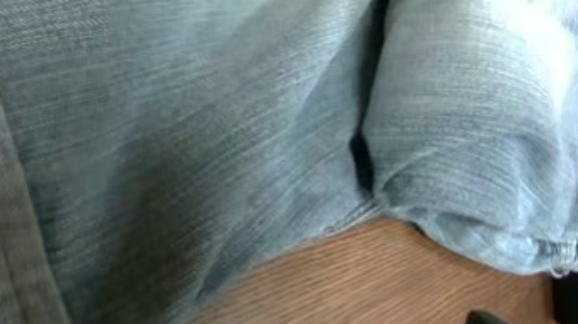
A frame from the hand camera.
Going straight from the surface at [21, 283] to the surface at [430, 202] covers 131 mm.
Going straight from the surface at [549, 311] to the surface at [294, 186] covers 324 mm.
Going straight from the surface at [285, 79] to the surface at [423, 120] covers 49 mm.
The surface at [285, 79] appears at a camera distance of 170 mm.
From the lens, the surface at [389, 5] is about 206 mm away.
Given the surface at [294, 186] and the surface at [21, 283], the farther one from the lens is the surface at [294, 186].
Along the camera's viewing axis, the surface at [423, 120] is 186 mm out.
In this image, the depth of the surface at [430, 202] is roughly 192 mm.
